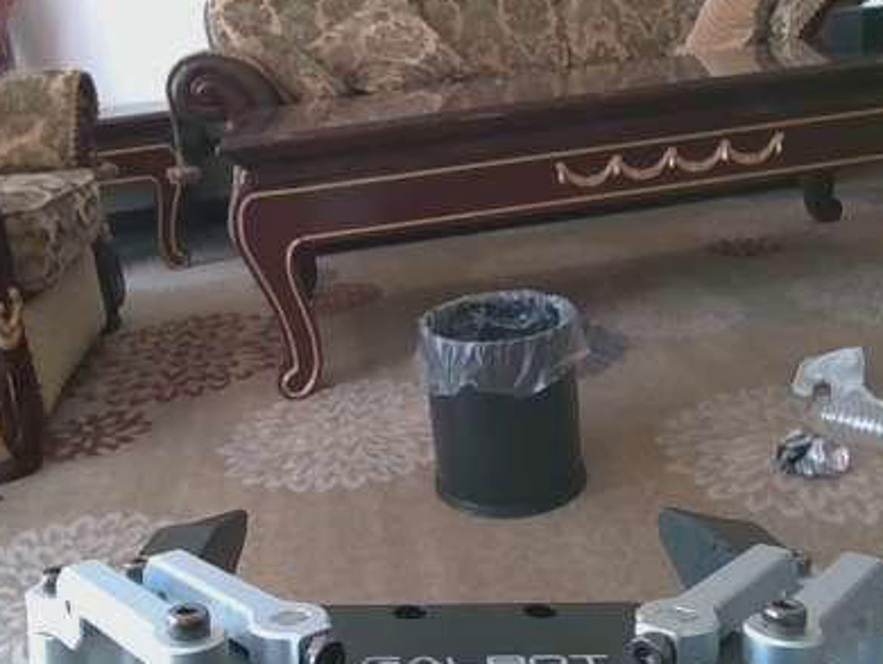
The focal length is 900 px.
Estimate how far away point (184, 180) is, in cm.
276.8
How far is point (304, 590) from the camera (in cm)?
112.6
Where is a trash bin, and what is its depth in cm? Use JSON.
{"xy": [503, 354], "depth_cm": 116.7}
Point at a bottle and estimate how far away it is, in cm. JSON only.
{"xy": [854, 418], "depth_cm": 131.9}
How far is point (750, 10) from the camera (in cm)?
293.0
